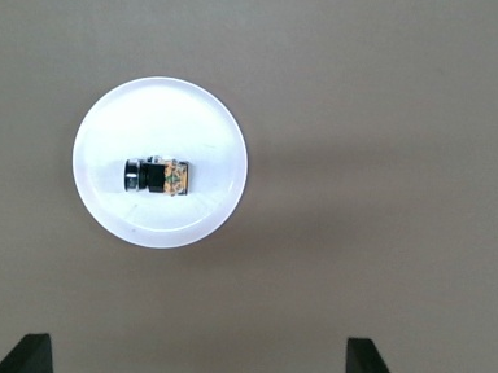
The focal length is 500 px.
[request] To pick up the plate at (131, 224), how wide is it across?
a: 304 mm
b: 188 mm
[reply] b
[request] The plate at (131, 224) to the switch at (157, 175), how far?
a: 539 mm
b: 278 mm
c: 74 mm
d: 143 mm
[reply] c
